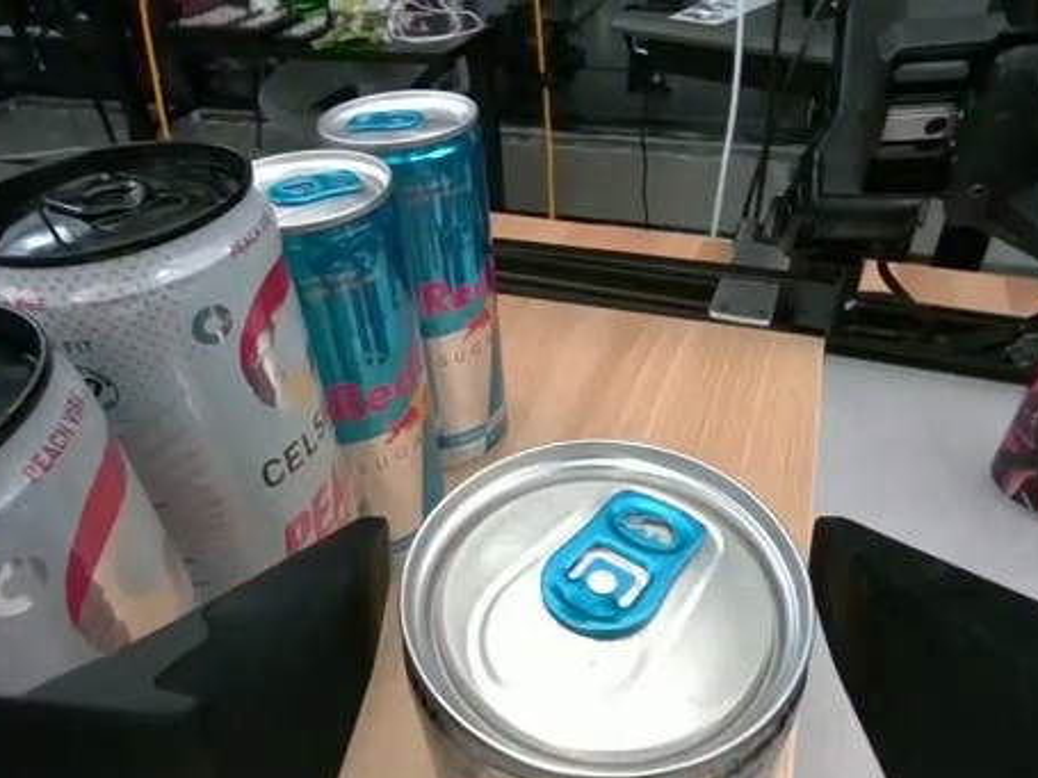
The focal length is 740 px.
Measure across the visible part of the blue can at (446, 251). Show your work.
True span: about 12.5 cm
Edges: (388, 94), (506, 410)
Span in the image = sqrt((506 - 388)^2 + (410 - 94)^2) = 337 px
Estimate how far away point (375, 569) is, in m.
0.096
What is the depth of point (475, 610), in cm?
9.2
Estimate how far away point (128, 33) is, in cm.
215.3
